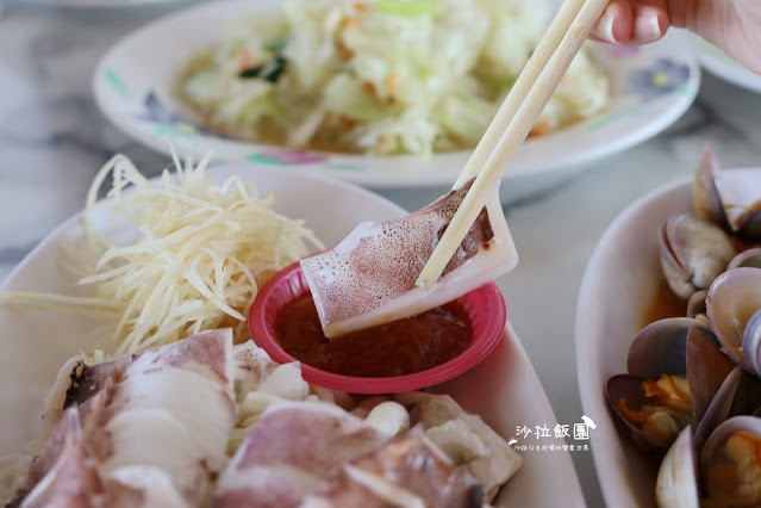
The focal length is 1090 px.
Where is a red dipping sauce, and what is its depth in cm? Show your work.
Position in the image: (375, 342)
Opposite edges: (275, 338), (471, 340)
Apparent size = sqrt((471 - 275)^2 + (340 - 338)^2) = 196 px
Physical size ≈ 5.7 cm
Depth = focal length * physical size / apparent size = 1090 * 5.7 / 196 = 31.7 cm
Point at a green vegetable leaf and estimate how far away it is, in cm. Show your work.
Position in the image: (266, 70)
Opposite edges: (238, 76), (285, 66)
Apparent size = sqrt((285 - 238)^2 + (76 - 66)^2) = 48 px
Physical size ≈ 2.3 cm
Depth = focal length * physical size / apparent size = 1090 * 2.3 / 48 = 52.2 cm
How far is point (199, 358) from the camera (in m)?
0.277
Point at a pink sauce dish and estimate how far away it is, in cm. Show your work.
Position in the image: (468, 358)
Opposite edges: (249, 327), (497, 344)
Apparent size = sqrt((497 - 249)^2 + (344 - 327)^2) = 249 px
Physical size ≈ 7.3 cm
Depth = focal length * physical size / apparent size = 1090 * 7.3 / 249 = 32.0 cm
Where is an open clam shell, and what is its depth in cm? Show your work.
Position in the image: (669, 360)
Opposite edges: (632, 435), (703, 324)
Apparent size = sqrt((703 - 632)^2 + (435 - 324)^2) = 132 px
Physical size ≈ 3.6 cm
Depth = focal length * physical size / apparent size = 1090 * 3.6 / 132 = 29.7 cm
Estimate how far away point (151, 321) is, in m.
0.319
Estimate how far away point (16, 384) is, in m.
0.312
